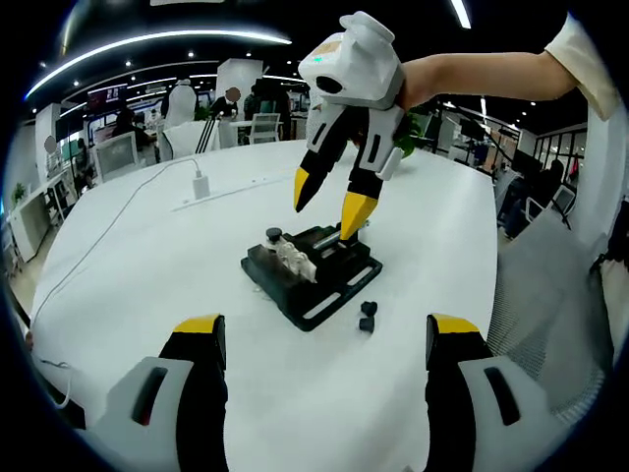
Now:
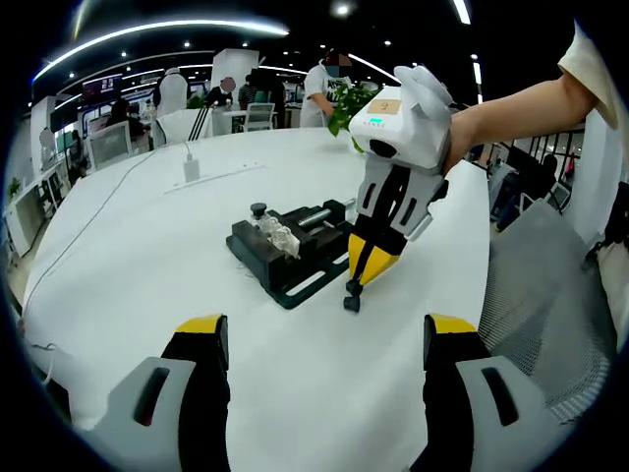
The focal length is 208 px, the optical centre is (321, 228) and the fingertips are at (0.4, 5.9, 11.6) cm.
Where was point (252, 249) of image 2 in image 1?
[269, 274]
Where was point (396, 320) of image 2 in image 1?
[407, 336]
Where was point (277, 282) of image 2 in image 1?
[295, 306]
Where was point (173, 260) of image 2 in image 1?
[187, 281]
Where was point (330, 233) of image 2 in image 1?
[344, 255]
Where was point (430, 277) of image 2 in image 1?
[440, 289]
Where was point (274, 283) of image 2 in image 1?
[292, 307]
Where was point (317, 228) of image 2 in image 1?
[331, 250]
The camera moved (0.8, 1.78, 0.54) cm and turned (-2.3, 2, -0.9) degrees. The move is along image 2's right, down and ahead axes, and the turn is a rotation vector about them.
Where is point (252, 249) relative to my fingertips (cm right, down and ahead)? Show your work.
Same point in image 1: (269, 274)
Lens distortion: too large to triangulate
Depth ≈ 20.1 cm
Right of the camera ≈ -7.0 cm
Down from the camera ≈ 2.1 cm
Offset = (right, down, depth) - fingertips = (-7.0, 2.1, 20.1) - (0.4, 5.9, 11.6) = (-7.4, -3.8, 8.5) cm
Between the fingers? no
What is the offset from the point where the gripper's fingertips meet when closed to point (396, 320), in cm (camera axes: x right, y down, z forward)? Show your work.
Same point in image 1: (407, 336)
Lens distortion: too large to triangulate
Depth ≈ 19.1 cm
Right of the camera ≈ 7.8 cm
Down from the camera ≈ 9.4 cm
Offset = (right, down, depth) - fingertips = (7.8, 9.4, 19.1) - (0.4, 5.9, 11.6) = (7.4, 3.5, 7.5) cm
Between the fingers? no
